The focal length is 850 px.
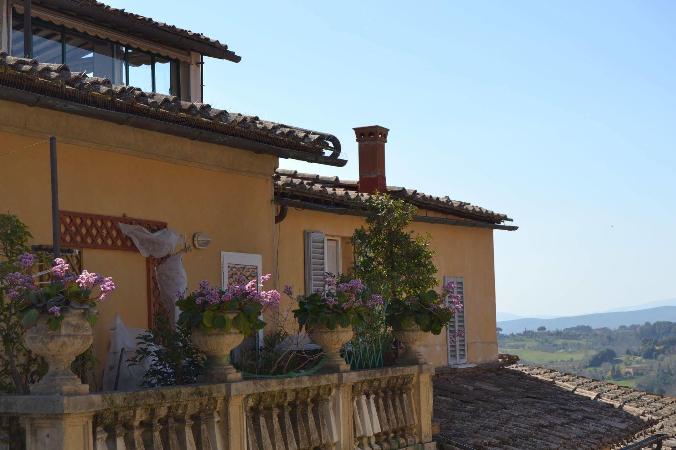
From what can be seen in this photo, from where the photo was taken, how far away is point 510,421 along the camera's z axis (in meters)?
12.9

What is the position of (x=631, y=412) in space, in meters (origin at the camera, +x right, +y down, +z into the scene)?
(5.66, 3.61, 16.41)

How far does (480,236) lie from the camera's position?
1789cm

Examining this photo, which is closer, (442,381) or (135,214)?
(135,214)

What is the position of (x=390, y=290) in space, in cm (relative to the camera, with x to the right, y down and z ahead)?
(66, 83, 1075)

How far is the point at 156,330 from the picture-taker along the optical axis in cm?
834

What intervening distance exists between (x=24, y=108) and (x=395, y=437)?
519cm

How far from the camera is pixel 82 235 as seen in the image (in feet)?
28.7

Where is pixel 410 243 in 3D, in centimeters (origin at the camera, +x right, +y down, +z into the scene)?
(96, 24, 1123)

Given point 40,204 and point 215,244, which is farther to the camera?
point 215,244

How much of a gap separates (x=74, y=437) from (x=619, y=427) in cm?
1113

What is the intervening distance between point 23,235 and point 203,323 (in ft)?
5.74

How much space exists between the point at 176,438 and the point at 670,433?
12.3 metres

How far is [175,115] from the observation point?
8.79m

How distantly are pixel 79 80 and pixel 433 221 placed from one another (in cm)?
911

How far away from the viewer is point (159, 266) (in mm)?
9727

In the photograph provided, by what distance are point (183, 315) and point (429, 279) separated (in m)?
4.61

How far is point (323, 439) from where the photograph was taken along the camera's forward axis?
8125 mm

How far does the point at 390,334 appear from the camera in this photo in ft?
34.3

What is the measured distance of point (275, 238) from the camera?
12242mm

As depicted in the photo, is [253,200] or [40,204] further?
[253,200]

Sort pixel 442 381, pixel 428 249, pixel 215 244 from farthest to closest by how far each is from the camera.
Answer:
pixel 442 381
pixel 428 249
pixel 215 244

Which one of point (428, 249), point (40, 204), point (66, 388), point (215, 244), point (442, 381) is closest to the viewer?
point (66, 388)
